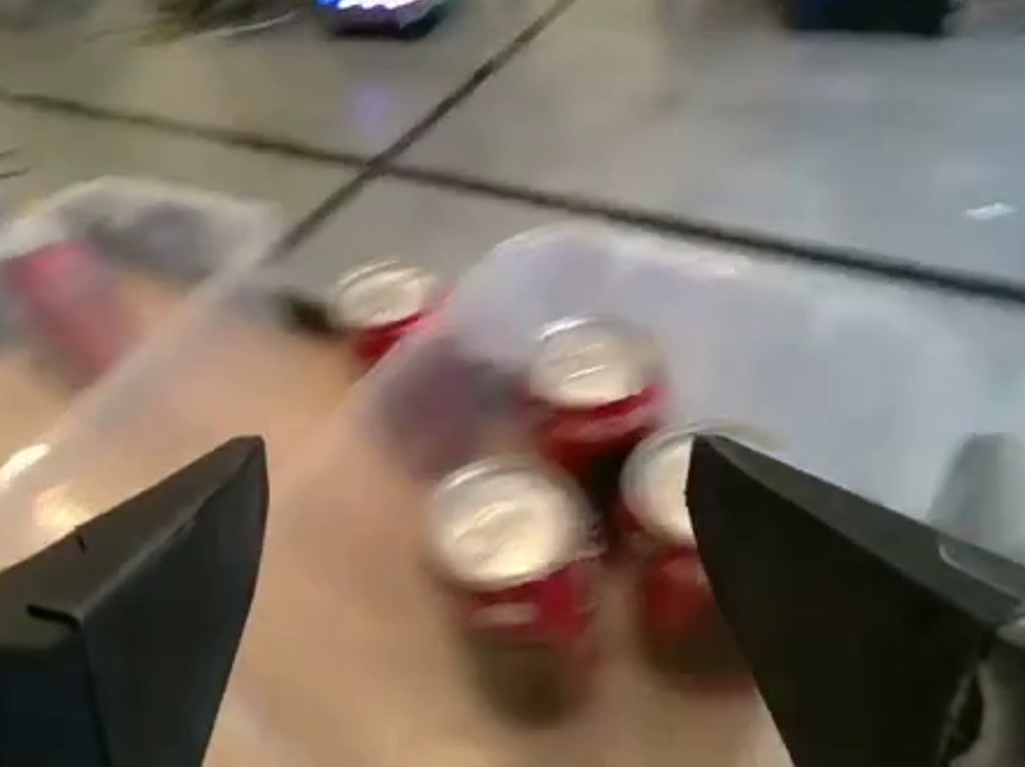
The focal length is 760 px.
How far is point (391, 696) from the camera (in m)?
0.37
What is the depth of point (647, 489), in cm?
27.6
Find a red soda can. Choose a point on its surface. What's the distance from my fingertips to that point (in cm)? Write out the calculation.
Where the fingertips would meet: pixel (488, 479), depth ≈ 10.9 cm
Red soda can: pixel (59, 277), depth ≈ 52.1 cm
Forward = object depth - fingertip depth = 52.1 - 10.9 = 41.2 cm
Right of the fingertips ≈ -25.7 cm
Down from the fingertips ≈ -6.9 cm
Straight-line distance = √(forward² + right² + down²) = √(41.2² + (-25.7)² + (-6.9)²) = 49.0 cm
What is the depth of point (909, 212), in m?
1.74
